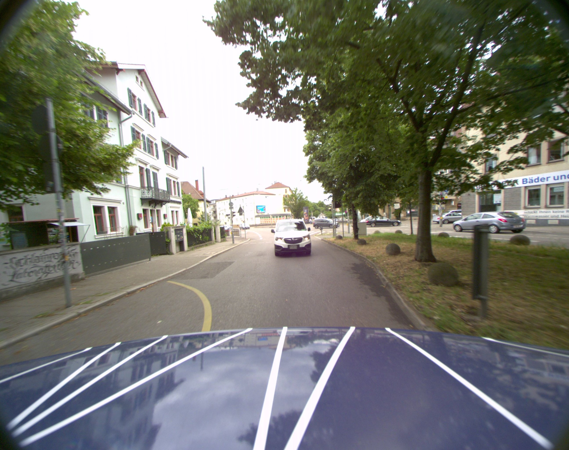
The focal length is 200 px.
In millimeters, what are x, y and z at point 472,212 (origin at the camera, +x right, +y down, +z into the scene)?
(18668, -1511, 19939)

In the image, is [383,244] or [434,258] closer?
[434,258]

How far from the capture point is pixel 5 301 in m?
4.60

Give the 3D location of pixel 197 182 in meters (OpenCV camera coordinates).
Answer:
(-26.61, -13.50, 60.53)

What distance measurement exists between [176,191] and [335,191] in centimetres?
1959

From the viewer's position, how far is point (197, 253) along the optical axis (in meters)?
12.8

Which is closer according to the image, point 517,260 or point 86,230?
point 517,260

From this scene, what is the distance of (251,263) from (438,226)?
23984 millimetres

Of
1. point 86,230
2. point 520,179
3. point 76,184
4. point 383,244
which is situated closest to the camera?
point 76,184

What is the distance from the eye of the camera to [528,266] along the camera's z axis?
4.70 metres

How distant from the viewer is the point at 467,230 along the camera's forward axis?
48.6ft

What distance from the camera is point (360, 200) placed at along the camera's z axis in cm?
998

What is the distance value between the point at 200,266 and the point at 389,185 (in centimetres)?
1054

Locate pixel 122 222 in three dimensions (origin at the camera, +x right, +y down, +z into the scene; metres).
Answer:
(-11.67, -0.33, 14.30)

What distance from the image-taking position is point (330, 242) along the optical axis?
14.3 metres

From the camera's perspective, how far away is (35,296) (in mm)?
5167

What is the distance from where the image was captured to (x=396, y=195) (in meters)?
9.80

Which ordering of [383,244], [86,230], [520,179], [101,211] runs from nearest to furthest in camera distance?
[383,244]
[86,230]
[101,211]
[520,179]

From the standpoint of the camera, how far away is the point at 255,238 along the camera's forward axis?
23926mm

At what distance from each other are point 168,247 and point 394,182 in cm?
1440

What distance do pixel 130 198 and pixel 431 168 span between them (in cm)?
1837

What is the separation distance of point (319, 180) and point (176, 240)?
9.59 meters
